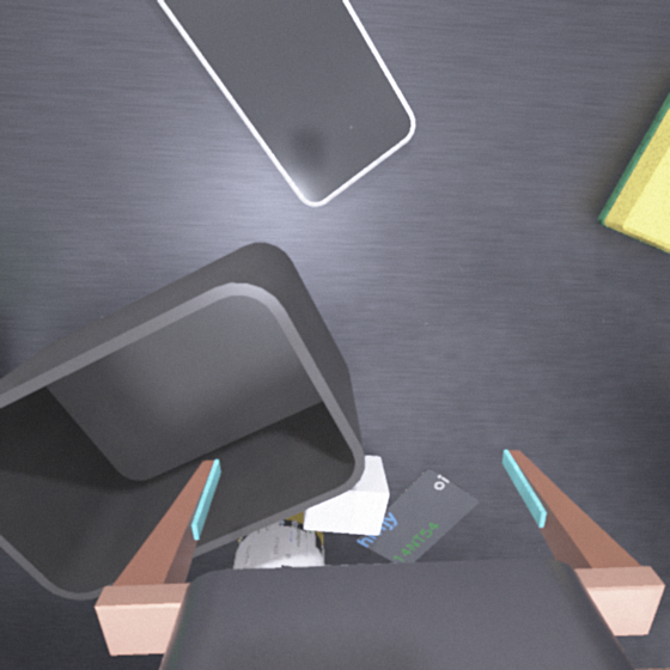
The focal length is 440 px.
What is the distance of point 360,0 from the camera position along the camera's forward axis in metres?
0.217

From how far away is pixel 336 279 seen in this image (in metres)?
0.269

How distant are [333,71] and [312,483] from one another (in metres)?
0.208

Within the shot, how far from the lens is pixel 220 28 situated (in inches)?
8.33

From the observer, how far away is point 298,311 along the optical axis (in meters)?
0.207

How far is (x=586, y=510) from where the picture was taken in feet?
1.148

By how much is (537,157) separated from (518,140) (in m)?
0.015

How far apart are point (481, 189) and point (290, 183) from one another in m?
0.109

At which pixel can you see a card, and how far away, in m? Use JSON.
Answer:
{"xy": [419, 518], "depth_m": 0.342}

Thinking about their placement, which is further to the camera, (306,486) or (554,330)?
(554,330)

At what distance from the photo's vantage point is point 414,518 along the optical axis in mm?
342

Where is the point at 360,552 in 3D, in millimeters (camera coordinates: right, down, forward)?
(20, 173, 353)

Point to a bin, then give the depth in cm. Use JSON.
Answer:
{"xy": [174, 416], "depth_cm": 29.5}

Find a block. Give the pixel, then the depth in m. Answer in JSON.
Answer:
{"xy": [354, 505], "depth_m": 0.283}

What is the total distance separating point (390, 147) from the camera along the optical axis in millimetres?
235

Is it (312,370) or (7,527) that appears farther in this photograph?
(7,527)

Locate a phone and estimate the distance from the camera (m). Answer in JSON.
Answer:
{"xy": [300, 85], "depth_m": 0.222}

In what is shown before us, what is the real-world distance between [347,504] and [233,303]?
14.5cm

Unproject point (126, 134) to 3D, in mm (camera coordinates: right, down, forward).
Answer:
(-110, -106, 234)

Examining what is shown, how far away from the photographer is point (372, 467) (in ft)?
1.004

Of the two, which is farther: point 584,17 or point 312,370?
point 584,17
